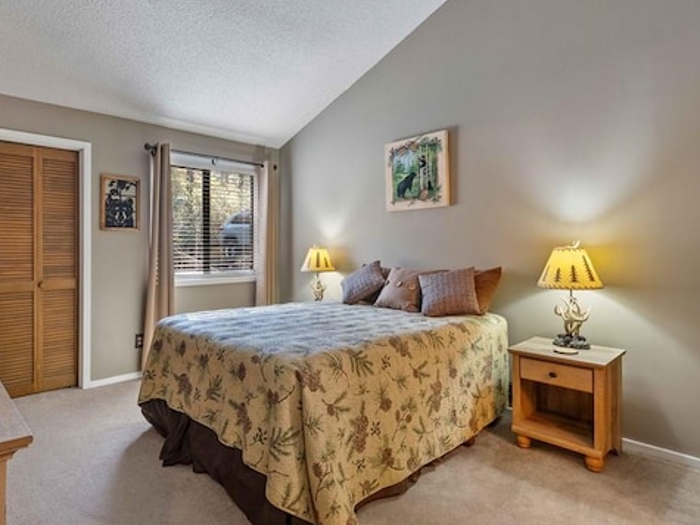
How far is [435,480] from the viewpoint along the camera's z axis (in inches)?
87.4

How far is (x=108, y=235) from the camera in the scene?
11.8 feet

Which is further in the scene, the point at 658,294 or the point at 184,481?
the point at 658,294

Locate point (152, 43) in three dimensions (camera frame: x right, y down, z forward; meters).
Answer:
(-1.40, -1.54, 2.98)

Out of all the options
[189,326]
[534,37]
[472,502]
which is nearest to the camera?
[472,502]

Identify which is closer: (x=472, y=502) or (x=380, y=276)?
(x=472, y=502)

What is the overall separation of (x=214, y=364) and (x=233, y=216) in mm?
2769

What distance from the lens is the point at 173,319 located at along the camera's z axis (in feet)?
8.72

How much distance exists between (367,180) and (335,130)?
0.70m

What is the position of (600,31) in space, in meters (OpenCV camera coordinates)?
(1.49, -1.38, 2.70)

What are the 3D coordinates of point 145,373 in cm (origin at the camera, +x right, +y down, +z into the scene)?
(-129, 69, 264)

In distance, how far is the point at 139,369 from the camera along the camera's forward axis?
12.6 ft

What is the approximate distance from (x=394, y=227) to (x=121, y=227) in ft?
7.80

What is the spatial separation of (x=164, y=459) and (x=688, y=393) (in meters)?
2.85

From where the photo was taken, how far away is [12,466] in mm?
2183

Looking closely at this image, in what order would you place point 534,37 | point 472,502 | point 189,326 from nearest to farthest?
point 472,502 < point 189,326 < point 534,37

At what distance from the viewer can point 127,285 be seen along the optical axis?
12.3 feet

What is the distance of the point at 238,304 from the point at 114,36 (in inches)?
105

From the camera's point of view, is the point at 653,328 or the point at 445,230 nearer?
the point at 653,328

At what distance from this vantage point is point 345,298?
3583 millimetres

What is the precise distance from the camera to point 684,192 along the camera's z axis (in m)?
2.44

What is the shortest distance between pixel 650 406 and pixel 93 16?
4.07m

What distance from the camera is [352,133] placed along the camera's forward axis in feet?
13.6
